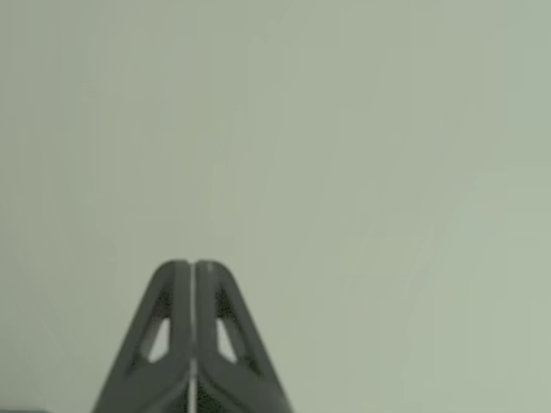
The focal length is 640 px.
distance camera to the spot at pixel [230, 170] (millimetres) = 622
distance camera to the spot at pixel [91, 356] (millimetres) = 758
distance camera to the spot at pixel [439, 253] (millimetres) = 684
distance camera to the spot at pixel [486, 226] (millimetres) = 664
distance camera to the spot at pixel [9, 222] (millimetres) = 645
